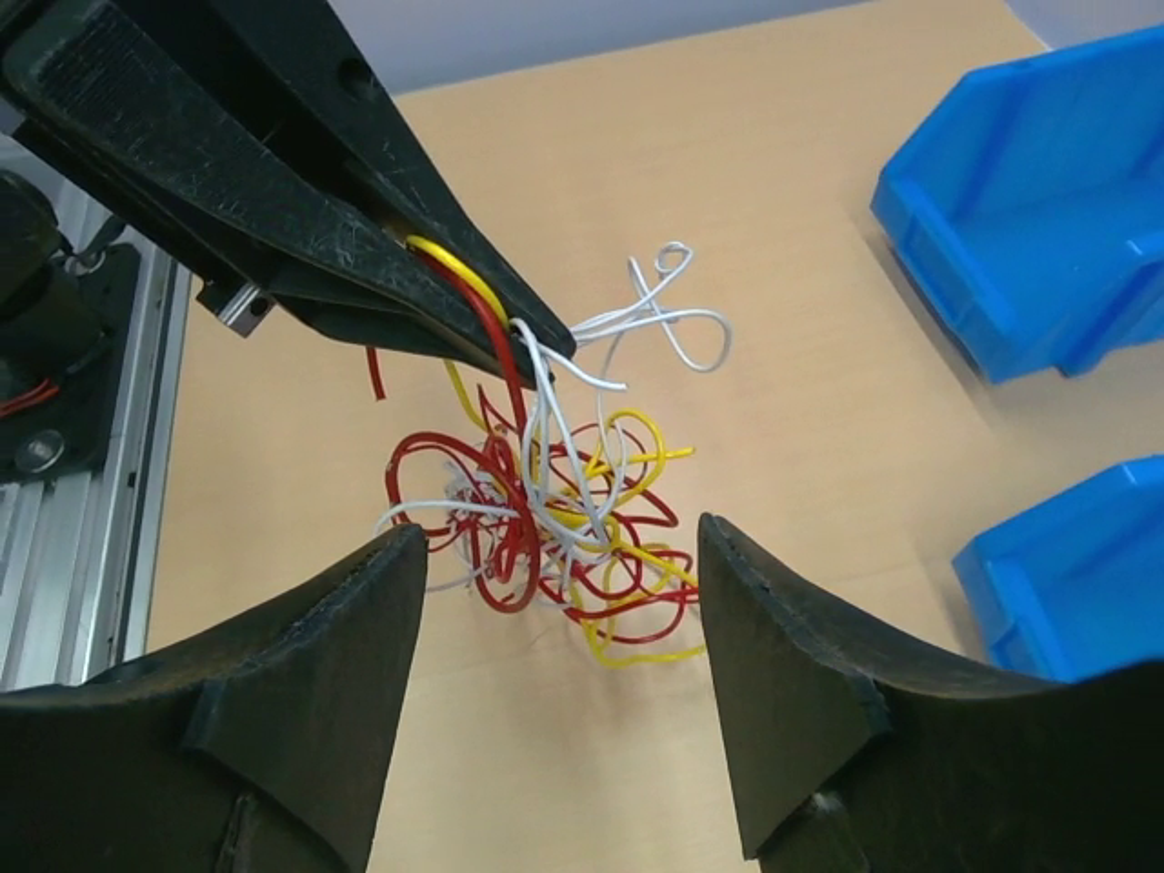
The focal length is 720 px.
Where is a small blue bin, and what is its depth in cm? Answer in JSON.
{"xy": [1021, 204], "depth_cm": 48.8}
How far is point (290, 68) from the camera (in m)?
0.15
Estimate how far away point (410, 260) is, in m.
0.17
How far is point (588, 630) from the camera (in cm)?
35.7
